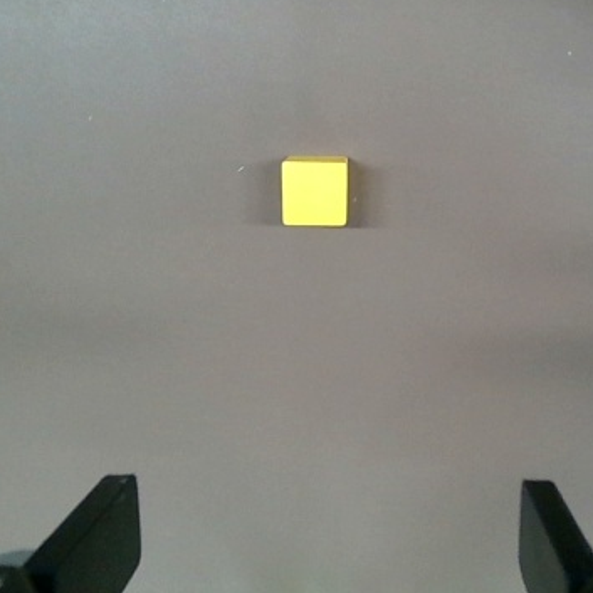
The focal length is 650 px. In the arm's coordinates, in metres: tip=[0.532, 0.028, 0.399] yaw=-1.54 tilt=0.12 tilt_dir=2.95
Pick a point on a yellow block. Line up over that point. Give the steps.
Yellow block: pixel (313, 180)
Spot straight below the gripper: (373, 222)
Error right in the picture ≈ -0.044 m
Error up in the picture ≈ 0.041 m
Picture right, in the arm's axes = (cos(yaw), sin(yaw)) = (cos(-1.54), sin(-1.54)) = (0.031, -1.000)
Picture up, in the arm's axes = (-sin(yaw), cos(yaw)) = (1.000, 0.031)
Move = error right * picture right + error up * picture up = -0.044 * (0.031, -1.000) + 0.041 * (1.000, 0.031) = (0.040, 0.045) m
Goal = tip + move = (0.532, 0.028) + (0.040, 0.045) = (0.572, 0.073) m
Distance to move = sqrt(0.040^2 + 0.045^2) = 0.060 m
Lined up to begin with (within 0.02 m)? 0.060 >= 0.02, so no
